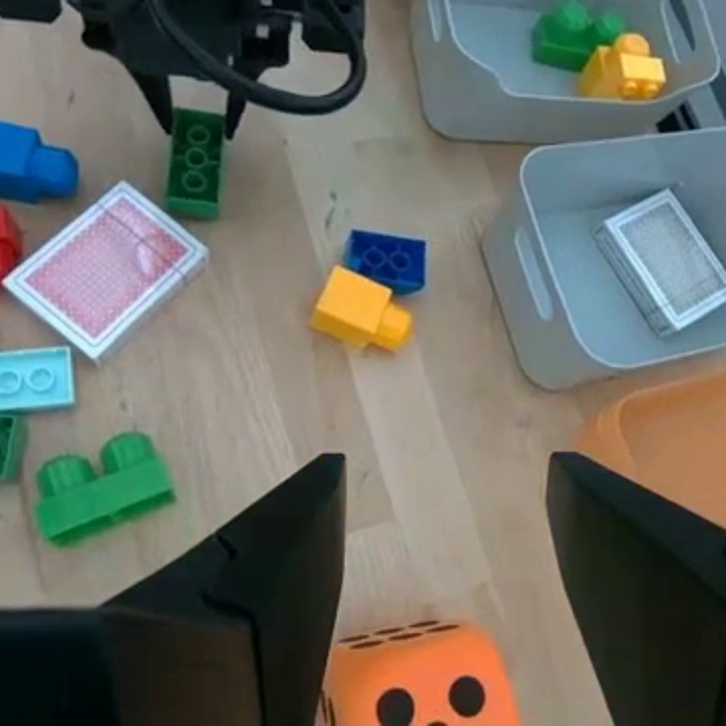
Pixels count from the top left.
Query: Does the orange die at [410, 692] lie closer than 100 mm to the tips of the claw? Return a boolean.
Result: false
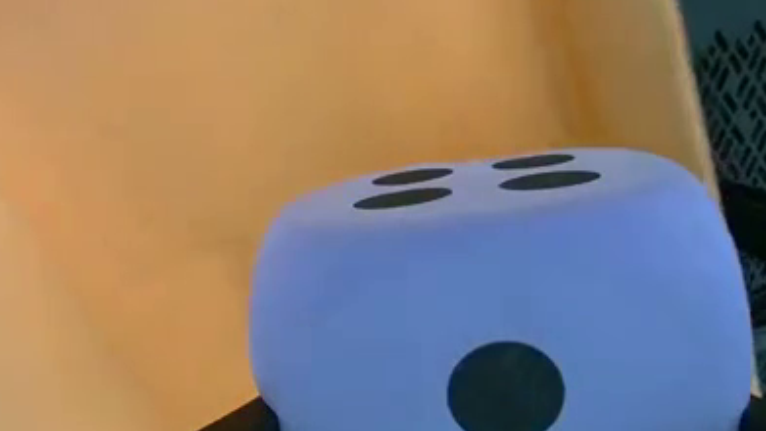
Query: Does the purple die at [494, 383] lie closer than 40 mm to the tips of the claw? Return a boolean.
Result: true
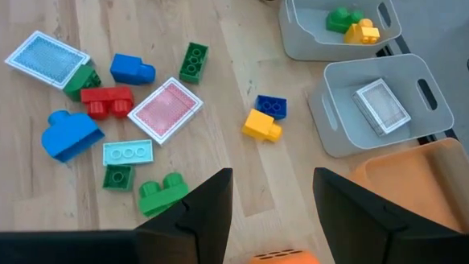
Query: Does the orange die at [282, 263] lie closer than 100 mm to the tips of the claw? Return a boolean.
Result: false
